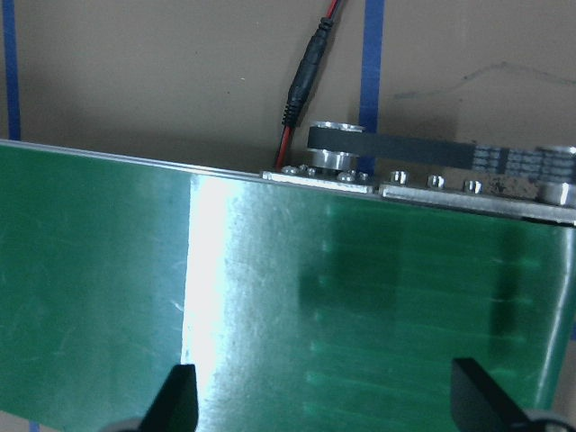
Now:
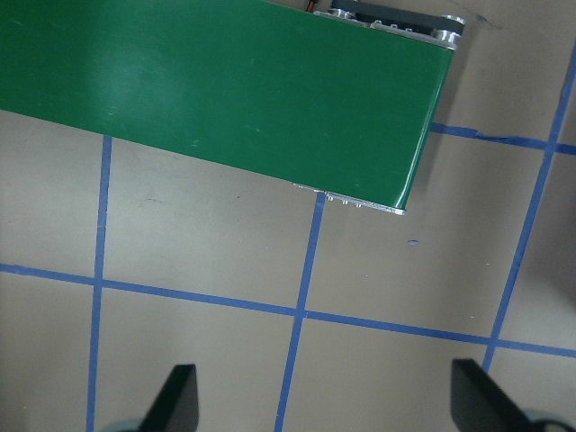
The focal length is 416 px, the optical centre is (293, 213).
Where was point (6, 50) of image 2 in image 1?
out of view
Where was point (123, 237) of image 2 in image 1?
out of view
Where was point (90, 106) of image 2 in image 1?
out of view
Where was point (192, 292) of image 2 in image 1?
out of view
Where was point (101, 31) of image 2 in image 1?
out of view
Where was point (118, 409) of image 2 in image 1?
out of view
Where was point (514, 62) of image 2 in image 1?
out of view
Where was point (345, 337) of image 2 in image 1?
out of view
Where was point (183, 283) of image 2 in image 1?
out of view
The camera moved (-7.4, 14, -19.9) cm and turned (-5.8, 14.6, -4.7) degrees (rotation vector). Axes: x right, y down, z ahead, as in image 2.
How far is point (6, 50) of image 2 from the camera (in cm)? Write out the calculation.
In image 1: out of view, so can't triangulate
Depth ~ 37.5 cm
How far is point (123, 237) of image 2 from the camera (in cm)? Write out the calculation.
In image 1: out of view, so can't triangulate
Depth ~ 48.6 cm
